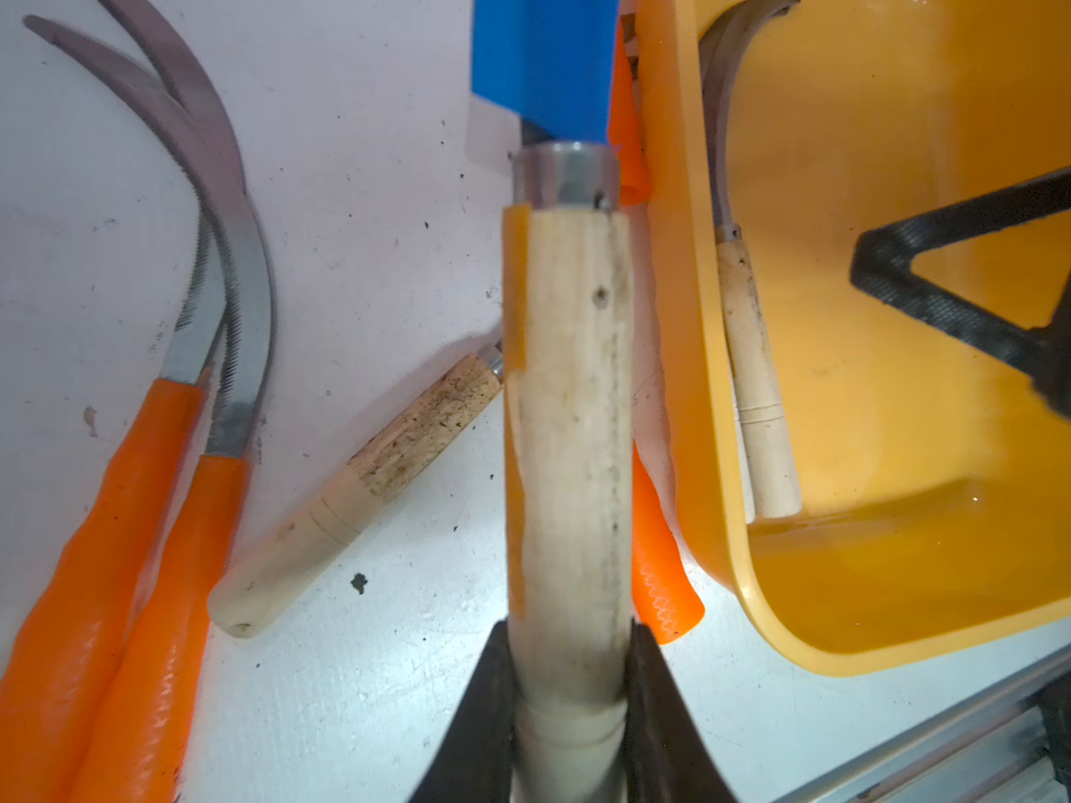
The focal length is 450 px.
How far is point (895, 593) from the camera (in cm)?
19.8
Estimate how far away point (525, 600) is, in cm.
7.3
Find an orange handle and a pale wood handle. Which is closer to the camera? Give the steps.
Orange handle: at (40, 709), depth ≈ 14.4 cm
Pale wood handle: at (776, 486), depth ≈ 21.3 cm
Depths: 14.4 < 21.3
Closer: orange handle
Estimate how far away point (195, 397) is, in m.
0.171
